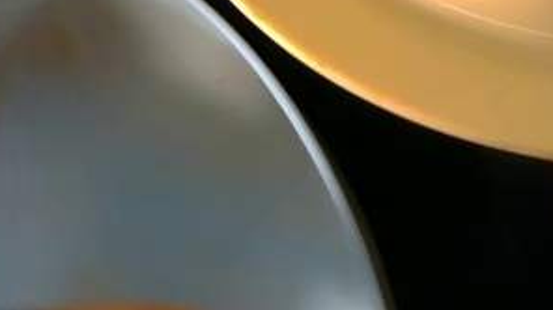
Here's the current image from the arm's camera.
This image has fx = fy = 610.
How long would a straight line from the spot at column 389, row 25 to the spot at column 14, row 84 be? I need it in centimetres. Answer in JSON.
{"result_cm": 9.5}

In the actual world, the spot at column 12, row 150 is how far from the spot at column 163, row 105? I need it in centimetres. Answer in JSON.
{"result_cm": 4.9}

camera to the spot at column 507, row 253 distance pls
I need it in centimetres. Answer in JSON.
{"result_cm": 9.2}

how far is the spot at column 352, row 309 from the spot at column 507, row 253 in real life
I need it in centimetres. Answer in JSON.
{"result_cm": 2.8}

depth from camera for the spot at column 352, row 309
I need it in centimetres. Answer in JSON.
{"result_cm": 10.3}

The spot at column 14, row 84 or the spot at column 163, row 105: which one is nearer the camera? Answer in JSON.
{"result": "spot at column 163, row 105"}

